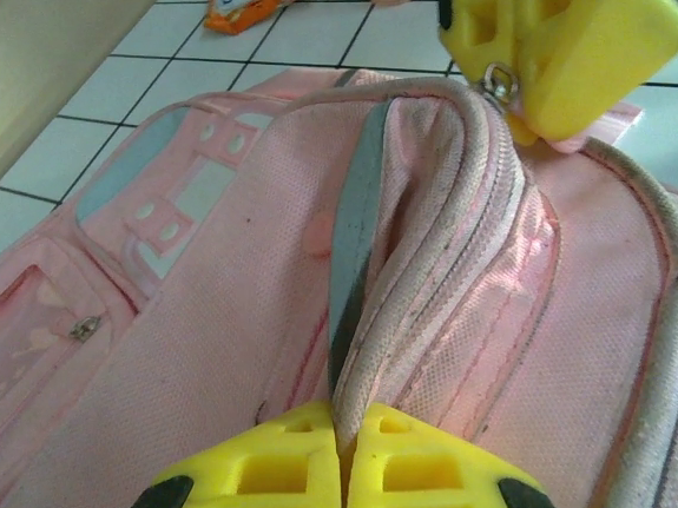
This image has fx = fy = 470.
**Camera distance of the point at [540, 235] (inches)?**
4.3 inches.

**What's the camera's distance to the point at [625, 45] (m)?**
0.103 meters.

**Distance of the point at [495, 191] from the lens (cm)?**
9.1 centimeters.

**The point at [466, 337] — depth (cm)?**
9.4 centimeters.

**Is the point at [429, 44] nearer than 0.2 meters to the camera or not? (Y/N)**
N.

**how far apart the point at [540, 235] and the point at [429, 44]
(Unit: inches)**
13.8 inches.

